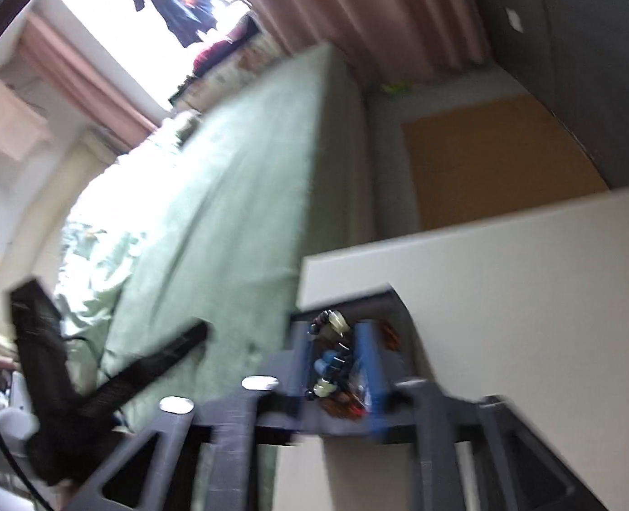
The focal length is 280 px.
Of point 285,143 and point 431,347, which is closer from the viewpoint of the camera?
point 431,347

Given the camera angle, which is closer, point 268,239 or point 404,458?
point 404,458

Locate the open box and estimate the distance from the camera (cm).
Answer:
(402, 310), 20.6 cm

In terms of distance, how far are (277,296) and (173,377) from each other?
0.230 metres

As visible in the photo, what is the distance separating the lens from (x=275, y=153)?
58.9 cm

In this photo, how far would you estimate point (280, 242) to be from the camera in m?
0.406

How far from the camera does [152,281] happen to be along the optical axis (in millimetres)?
602

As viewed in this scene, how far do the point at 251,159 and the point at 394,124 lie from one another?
2.673 feet

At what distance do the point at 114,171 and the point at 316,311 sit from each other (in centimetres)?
140.2

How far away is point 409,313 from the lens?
9.66 inches

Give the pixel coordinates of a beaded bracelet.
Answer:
(329, 355)

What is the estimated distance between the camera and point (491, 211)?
691 mm

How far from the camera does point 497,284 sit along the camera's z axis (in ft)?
0.690

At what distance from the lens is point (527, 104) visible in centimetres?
78.9

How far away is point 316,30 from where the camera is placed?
3.559 feet

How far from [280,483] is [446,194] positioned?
86.6 centimetres

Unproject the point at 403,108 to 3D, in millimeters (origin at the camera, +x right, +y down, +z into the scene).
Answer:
(427, -727, 1196)

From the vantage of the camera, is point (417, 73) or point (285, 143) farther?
point (417, 73)

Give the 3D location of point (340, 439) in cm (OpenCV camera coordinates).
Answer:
(2.1, 16.5, 21.2)
